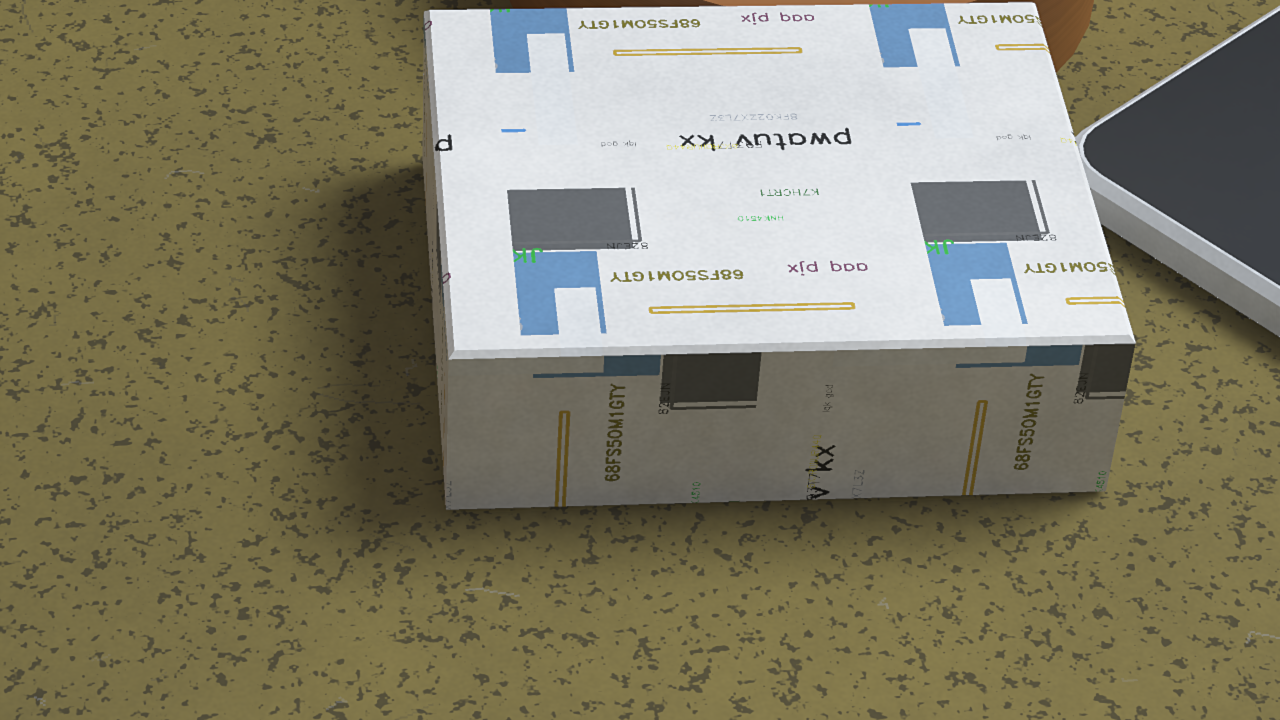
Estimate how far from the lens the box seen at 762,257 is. about 0.44 m
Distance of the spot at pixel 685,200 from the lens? about 0.45 m
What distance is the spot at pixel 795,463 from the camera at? about 0.44 m
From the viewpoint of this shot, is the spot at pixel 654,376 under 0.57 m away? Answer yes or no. yes
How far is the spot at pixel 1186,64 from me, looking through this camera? about 0.52 m
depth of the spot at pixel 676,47 about 0.47 m
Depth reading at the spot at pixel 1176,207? about 0.49 m
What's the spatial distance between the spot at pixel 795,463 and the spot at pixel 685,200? about 0.04 m
